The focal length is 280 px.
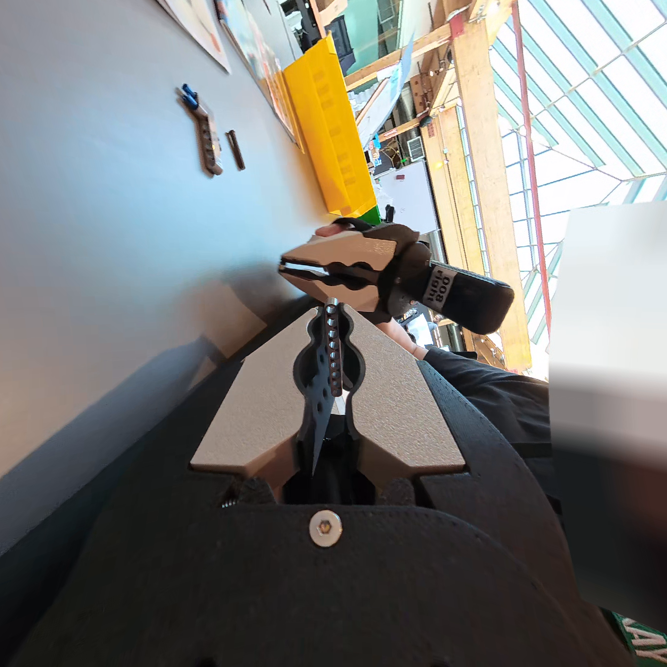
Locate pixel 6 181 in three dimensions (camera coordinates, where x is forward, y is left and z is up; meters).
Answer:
(0.086, 0.101, 0.047)

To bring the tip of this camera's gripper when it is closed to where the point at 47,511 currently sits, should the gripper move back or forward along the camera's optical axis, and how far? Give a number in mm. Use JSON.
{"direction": "back", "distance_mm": 77}

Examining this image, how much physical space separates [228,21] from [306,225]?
0.221m

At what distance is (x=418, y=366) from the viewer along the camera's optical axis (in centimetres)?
9.4

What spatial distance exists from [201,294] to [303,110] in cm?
56.6

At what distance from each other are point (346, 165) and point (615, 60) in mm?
7232

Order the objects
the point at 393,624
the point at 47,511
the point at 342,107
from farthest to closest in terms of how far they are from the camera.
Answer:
the point at 342,107, the point at 47,511, the point at 393,624

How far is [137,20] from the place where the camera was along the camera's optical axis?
6.51 inches

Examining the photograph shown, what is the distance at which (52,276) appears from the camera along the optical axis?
9.1 cm

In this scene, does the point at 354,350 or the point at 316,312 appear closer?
the point at 354,350

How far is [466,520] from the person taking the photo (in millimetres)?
55

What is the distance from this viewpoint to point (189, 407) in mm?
79

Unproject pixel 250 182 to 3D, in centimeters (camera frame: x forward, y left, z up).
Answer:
(26.1, 7.7, 14.1)

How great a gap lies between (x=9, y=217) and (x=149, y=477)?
91mm

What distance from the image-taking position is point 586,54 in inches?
190.03

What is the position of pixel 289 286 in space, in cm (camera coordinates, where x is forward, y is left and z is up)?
(28.8, 4.5, 4.8)

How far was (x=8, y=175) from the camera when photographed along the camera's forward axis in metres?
0.087

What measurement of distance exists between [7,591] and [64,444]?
0.034m

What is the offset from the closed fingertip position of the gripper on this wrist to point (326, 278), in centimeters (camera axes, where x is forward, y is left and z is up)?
(5.5, 0.4, 2.6)

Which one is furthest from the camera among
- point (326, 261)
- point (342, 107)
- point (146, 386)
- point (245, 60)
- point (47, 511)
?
point (342, 107)

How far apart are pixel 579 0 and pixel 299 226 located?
7660mm

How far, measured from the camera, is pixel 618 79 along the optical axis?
4614mm

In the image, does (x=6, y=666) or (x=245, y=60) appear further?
(x=245, y=60)

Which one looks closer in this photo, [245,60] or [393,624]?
[393,624]

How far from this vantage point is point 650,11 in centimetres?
381.5

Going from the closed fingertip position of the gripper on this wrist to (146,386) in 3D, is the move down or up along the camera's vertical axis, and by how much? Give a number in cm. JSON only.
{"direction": "down", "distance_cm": 3.6}

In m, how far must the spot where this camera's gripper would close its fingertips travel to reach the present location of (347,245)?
0.072
